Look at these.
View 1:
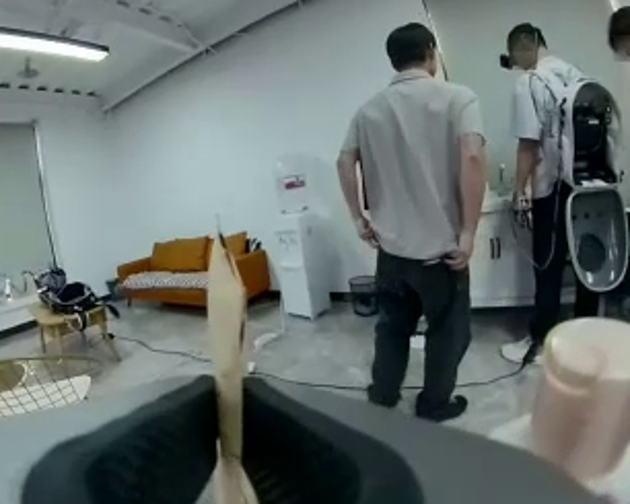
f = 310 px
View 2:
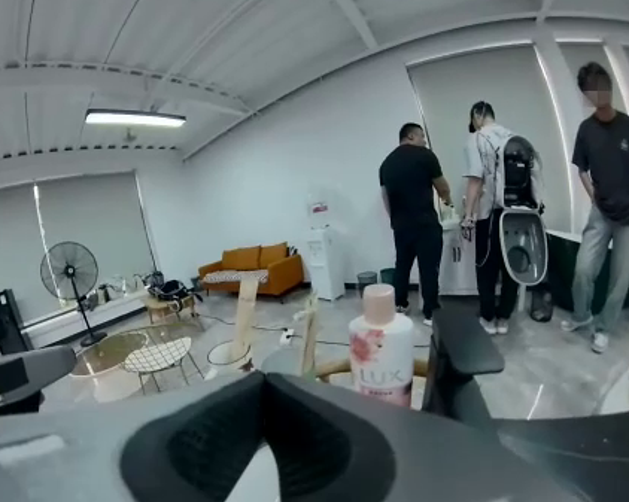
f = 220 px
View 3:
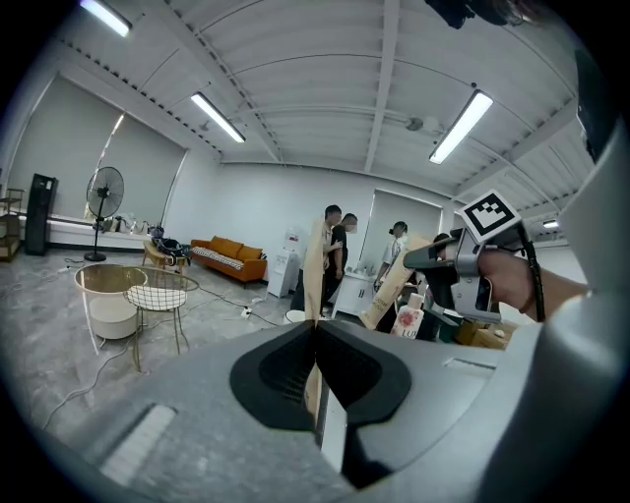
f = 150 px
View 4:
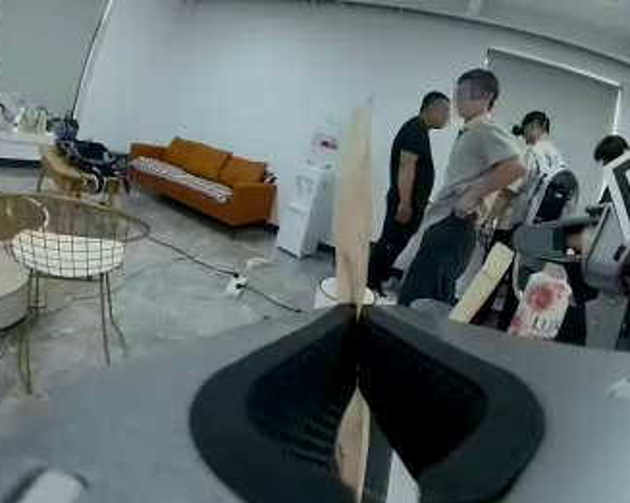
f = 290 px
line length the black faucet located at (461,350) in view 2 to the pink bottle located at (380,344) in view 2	7 cm
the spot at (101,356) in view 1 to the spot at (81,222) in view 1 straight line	221 cm
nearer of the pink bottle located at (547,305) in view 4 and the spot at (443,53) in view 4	The pink bottle located at (547,305) in view 4
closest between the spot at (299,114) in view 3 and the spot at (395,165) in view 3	The spot at (299,114) in view 3
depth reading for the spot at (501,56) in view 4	214 cm
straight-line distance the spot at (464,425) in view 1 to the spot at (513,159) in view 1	193 cm
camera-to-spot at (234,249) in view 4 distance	260 cm
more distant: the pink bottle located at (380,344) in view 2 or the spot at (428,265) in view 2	The spot at (428,265) in view 2
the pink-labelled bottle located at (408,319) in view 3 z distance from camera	28 cm
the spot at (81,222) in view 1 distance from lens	329 cm
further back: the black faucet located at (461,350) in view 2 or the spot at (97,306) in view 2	The spot at (97,306) in view 2
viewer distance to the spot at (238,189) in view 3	336 cm
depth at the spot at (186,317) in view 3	121 cm
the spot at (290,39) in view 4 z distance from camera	276 cm
